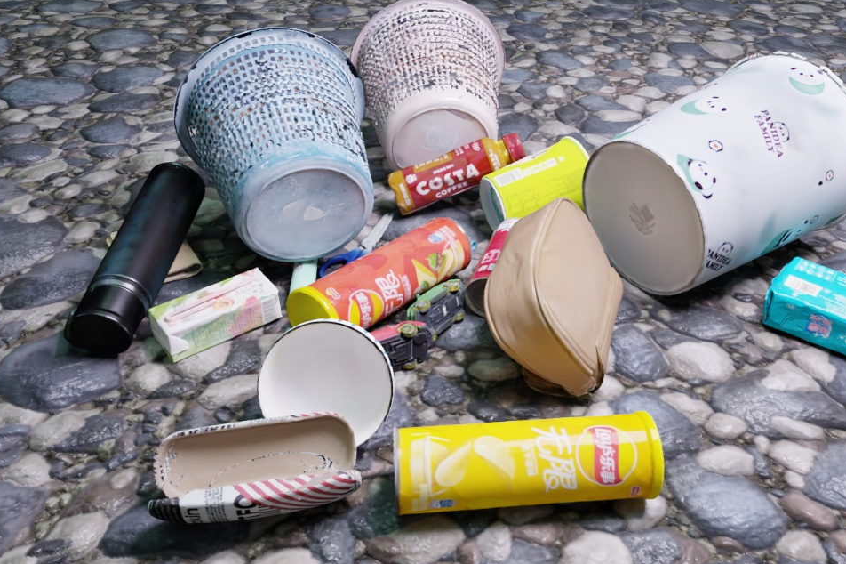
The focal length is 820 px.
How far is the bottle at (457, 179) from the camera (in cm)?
104.1
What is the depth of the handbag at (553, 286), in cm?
81.2
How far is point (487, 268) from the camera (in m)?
0.89
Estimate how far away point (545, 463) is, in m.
0.63
